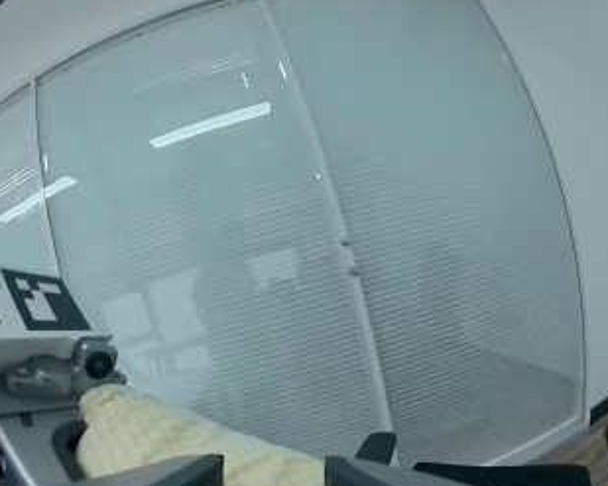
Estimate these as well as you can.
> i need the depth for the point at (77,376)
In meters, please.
0.136 m.
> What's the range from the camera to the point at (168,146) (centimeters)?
108.4 cm.
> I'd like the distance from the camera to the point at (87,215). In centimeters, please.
102.5 cm.
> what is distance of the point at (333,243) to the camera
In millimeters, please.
1071 mm.
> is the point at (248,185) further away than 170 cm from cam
No.
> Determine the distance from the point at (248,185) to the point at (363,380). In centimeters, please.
82.4 cm.
